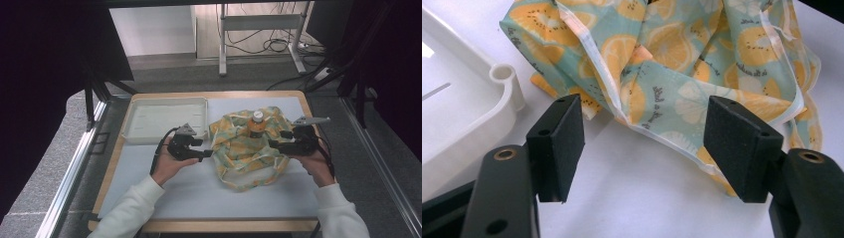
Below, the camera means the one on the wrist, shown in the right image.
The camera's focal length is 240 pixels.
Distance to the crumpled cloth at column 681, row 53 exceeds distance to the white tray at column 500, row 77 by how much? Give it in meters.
Depth-wise, the crumpled cloth at column 681, row 53 exceeds the white tray at column 500, row 77 by 0.047 m.
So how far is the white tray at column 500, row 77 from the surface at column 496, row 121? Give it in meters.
The 3D distance between the white tray at column 500, row 77 and the surface at column 496, row 121 comes to 0.033 m.
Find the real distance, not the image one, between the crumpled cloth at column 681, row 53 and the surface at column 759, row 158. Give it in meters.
distance from the crumpled cloth at column 681, row 53 to the surface at column 759, row 158 is roughly 0.149 m
